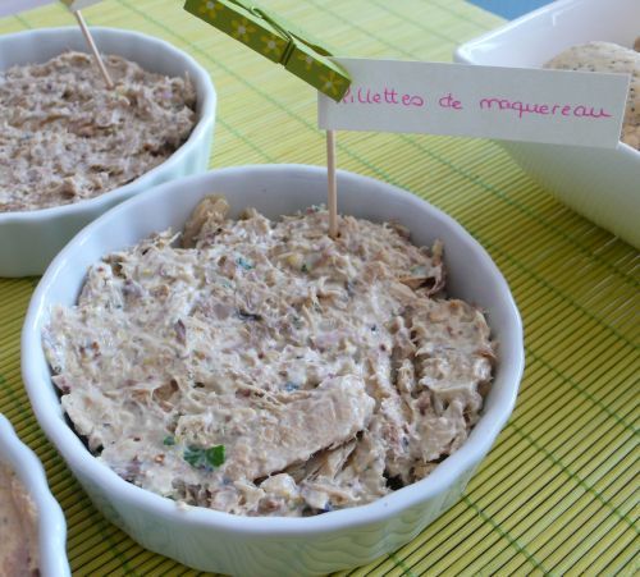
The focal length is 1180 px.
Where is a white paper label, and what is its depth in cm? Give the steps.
Pixel: (479, 101)
Endpoints: (320, 94), (622, 109)
Span in pixels = √((622 - 320)² + (109 - 94)²) = 302 px
Actual span ≈ 6.8 cm
Depth = focal length · actual span / span in pixels = 1180 · 6.8 / 302 = 26.6 cm
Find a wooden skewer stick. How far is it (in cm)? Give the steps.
Pixel: (332, 184)
Endpoints: (329, 131), (333, 237)
Span in pixels = √((333 - 329)² + (237 - 131)²) = 106 px
Actual span ≈ 2.7 cm
Depth = focal length · actual span / span in pixels = 1180 · 2.7 / 106 = 30.1 cm
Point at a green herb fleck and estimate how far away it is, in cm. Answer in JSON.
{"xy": [204, 457], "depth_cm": 25.4}
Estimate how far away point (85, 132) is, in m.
0.347
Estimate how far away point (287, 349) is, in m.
0.279
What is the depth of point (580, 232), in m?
0.342
